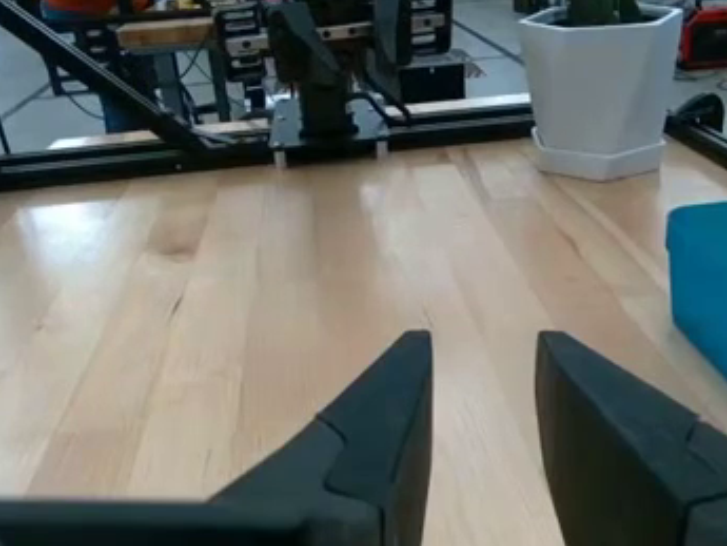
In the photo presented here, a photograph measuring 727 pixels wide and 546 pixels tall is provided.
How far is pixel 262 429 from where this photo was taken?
35.2cm

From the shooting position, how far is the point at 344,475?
6.3 cm

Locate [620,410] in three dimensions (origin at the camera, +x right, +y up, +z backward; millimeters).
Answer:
(29, -16, -75)

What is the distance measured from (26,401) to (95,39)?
1917mm

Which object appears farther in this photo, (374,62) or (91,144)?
(91,144)

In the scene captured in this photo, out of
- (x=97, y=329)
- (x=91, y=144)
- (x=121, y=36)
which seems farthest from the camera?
(x=121, y=36)

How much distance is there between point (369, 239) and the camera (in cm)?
54.9

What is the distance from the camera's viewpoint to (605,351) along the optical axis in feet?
1.264

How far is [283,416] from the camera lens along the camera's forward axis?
1.184 ft

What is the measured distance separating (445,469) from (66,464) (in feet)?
0.605

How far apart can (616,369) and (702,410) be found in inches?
11.29

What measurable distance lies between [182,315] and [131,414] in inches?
4.13

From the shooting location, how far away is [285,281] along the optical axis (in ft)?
1.635

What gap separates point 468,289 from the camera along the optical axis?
463mm

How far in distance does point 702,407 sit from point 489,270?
18.6 cm

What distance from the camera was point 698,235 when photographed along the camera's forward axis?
15.43 inches

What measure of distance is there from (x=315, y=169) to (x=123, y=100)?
0.710 feet

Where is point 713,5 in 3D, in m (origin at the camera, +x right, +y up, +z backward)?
(1.958, 1.497, -3.555)

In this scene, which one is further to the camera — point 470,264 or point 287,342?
point 470,264

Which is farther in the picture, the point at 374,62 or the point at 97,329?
the point at 374,62

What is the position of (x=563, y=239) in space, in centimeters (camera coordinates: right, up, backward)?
(15.8, 2.7, -51.9)

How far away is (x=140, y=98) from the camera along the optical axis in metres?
0.733

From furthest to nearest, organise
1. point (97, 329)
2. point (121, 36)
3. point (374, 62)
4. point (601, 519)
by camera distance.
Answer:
point (121, 36) → point (374, 62) → point (97, 329) → point (601, 519)
